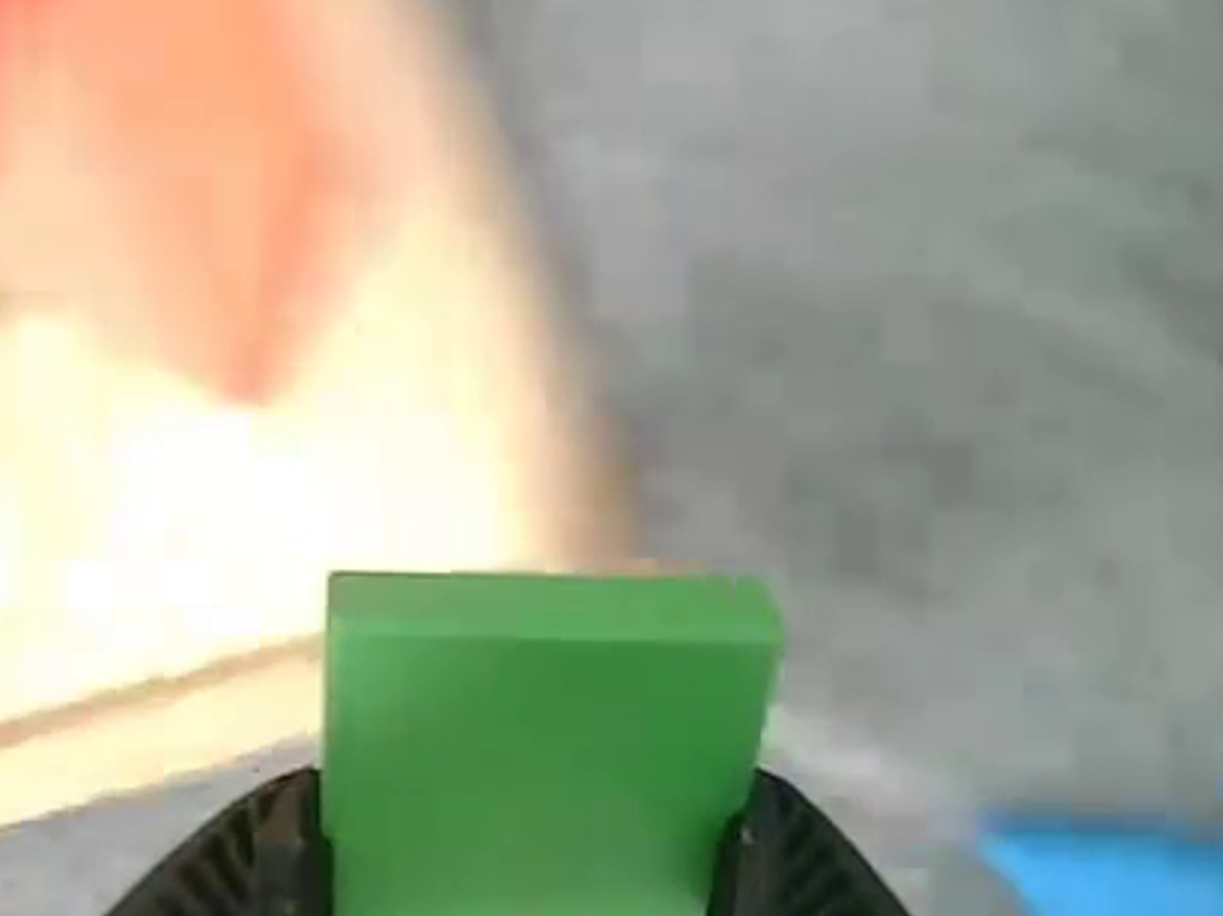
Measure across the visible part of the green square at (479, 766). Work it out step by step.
True size: about 3.7 cm
Endpoints: (323, 766), (753, 766)
Size in the image = 753 - 323 = 430 px
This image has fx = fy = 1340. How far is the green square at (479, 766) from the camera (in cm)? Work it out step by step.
Distance = focal length * true size / size in the image = 1340 * 3.7 / 430 = 11.5 cm
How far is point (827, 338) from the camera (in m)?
0.159
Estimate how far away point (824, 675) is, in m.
0.173
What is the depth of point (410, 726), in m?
0.112
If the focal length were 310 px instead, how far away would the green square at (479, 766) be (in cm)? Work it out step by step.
Distance = focal length * true size / size in the image = 310 * 3.7 / 430 = 2.7 cm
